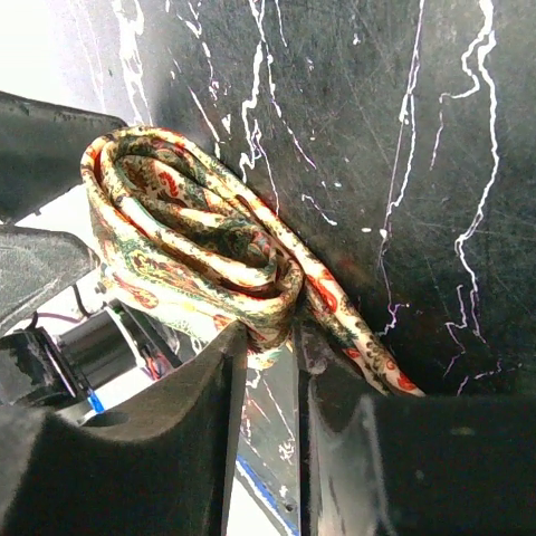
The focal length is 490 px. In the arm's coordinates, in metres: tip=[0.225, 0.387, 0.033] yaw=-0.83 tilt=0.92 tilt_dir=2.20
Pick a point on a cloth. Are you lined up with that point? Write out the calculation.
Cloth: at (210, 265)
Where the gripper would land if it went straight down: (266, 330)
Error right in the image ≈ -0.009 m
Error up in the image ≈ 0.027 m
Image right, in the arm's axes = (cos(yaw), sin(yaw)) = (cos(-0.83), sin(-0.83)) = (0.675, -0.738)
Image up, in the arm's axes = (-sin(yaw), cos(yaw)) = (0.738, 0.675)
Move = error right × image right + error up × image up = -0.009 × (0.675, -0.738) + 0.027 × (0.738, 0.675) = (0.014, 0.025) m
Goal = tip + move = (0.225, 0.387) + (0.014, 0.025) = (0.239, 0.412) m
Distance to move = √(0.014² + 0.025²) = 0.029 m
Lined up (within 0.02 m)? 0.029 ≥ 0.02, so no
